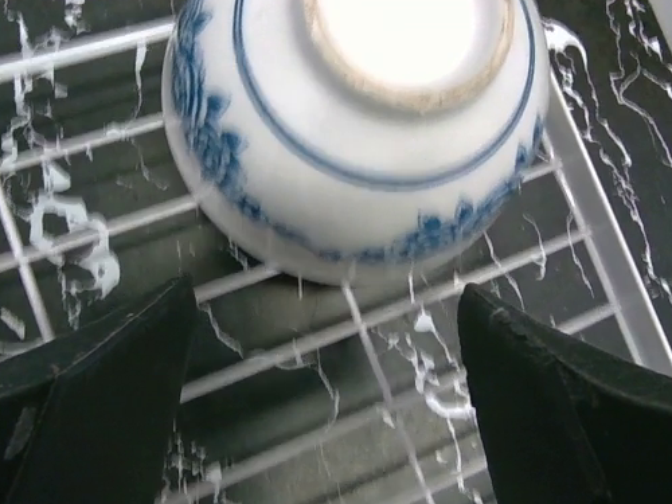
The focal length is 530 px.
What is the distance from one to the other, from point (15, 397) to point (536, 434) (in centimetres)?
8.5

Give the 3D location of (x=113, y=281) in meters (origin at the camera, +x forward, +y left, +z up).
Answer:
(0.192, 0.081, -0.011)

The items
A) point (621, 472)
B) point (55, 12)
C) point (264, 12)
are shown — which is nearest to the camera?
point (621, 472)

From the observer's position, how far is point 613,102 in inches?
9.29

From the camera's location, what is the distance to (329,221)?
0.127 meters

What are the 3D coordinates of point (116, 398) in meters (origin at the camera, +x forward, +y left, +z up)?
(0.100, 0.042, -0.028)

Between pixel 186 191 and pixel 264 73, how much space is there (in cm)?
9.6

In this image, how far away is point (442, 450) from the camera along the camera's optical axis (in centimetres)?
20.9

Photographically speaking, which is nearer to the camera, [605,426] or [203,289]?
[605,426]

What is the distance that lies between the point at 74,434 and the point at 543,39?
0.139 metres

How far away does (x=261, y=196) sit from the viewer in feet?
0.416

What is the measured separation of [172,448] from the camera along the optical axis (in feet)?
0.628

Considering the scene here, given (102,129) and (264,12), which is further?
(102,129)

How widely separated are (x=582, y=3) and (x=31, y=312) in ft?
0.872

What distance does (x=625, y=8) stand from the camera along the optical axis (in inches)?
9.50

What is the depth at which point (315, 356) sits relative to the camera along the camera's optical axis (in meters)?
0.203

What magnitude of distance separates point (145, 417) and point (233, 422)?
84mm

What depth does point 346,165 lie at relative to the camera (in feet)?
0.387

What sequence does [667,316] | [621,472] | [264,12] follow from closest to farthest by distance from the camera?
[621,472] < [264,12] < [667,316]

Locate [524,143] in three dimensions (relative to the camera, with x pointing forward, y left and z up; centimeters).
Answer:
(13.4, -4.8, 2.8)

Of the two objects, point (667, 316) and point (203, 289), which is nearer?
point (203, 289)

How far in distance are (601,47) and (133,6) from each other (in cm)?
20.5

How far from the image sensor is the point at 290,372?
20.1 cm
